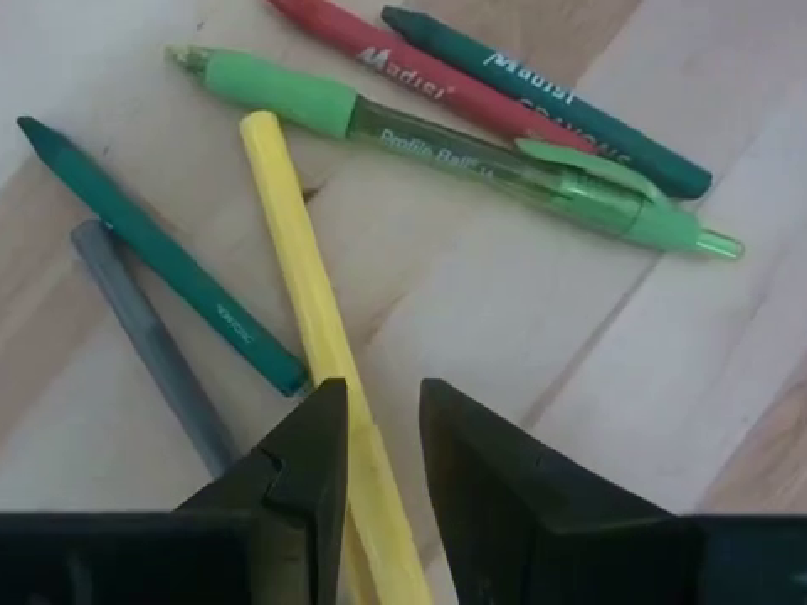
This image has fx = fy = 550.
**Question:** Tell the distance of the fingers tips to the red pen at (358, 39).
**Answer:** 8.5cm.

**Question:** Side offset from my fingertips to the grey pen at (93, 242)?
**Answer:** 6.6cm left.

**Question:** Moving forward 5.1cm along where it's aimed, does the hand stay short of the grey pen at (93, 242)? (Y/N)
**Answer:** N.

**Question:** Which way in the onboard image, up or down, gets the tool pointing at the grey pen at (93, 242)?
**Answer:** Up.

